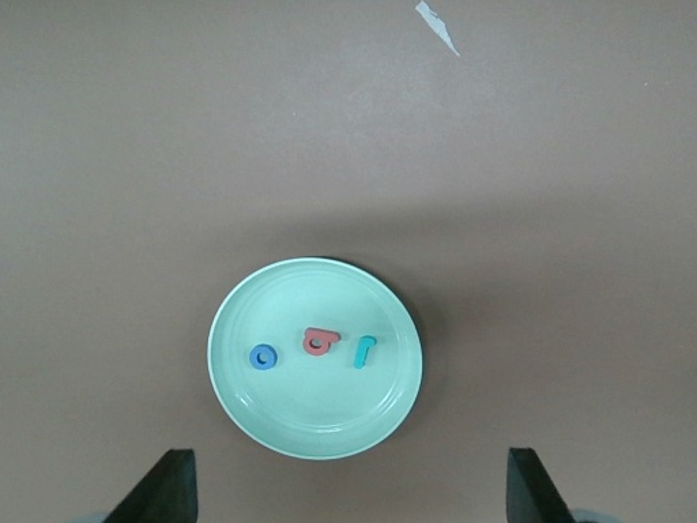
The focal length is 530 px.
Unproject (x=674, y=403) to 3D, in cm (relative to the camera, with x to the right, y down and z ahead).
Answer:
(31.6, 13.8, 48.6)

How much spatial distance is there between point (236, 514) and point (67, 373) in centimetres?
22.6

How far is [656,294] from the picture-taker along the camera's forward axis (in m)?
0.466

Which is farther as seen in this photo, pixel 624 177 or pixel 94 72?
pixel 94 72

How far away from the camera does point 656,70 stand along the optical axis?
427 mm

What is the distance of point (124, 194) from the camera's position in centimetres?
50.3

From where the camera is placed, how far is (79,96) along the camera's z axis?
1.600 feet

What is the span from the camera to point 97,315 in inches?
20.96

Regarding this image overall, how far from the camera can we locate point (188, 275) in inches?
20.21

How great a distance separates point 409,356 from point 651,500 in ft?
0.964

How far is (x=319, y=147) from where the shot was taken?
0.473m

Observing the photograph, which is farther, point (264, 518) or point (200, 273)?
point (264, 518)

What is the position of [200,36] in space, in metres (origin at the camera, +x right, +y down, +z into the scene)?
(-0.127, -0.195, 0.465)

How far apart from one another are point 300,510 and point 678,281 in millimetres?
439

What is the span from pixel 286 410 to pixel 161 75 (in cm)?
33.2

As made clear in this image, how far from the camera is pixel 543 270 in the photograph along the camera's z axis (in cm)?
47.4

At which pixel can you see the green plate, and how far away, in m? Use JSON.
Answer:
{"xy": [253, 399], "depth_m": 0.523}

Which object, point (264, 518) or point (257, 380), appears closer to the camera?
point (257, 380)
